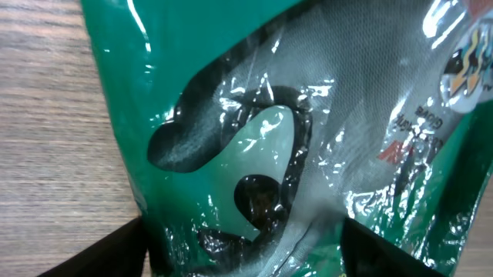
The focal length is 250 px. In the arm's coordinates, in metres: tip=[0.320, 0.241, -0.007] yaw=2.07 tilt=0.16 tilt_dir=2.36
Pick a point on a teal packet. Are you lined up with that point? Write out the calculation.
Teal packet: at (300, 110)
Going straight down, the gripper lands at: (243, 229)
Error right in the image ≈ 0.018 m
Error up in the image ≈ 0.046 m
Image right, in the arm's axes = (cos(yaw), sin(yaw)) = (cos(2.07), sin(2.07)) = (-0.479, 0.878)
Image up, in the arm's axes = (-sin(yaw), cos(yaw)) = (-0.878, -0.479)
Move = error right × image right + error up × image up = 0.018 × (-0.479, 0.878) + 0.046 × (-0.878, -0.479) = (-0.049, -0.006) m
Target = tip + move = (0.320, 0.241) + (-0.049, -0.006) = (0.271, 0.235) m
Length of the move = √((-0.049)² + (-0.006)²) = 0.049 m
Lined up (within 0.02 m)? 0.049 ≥ 0.02, so no
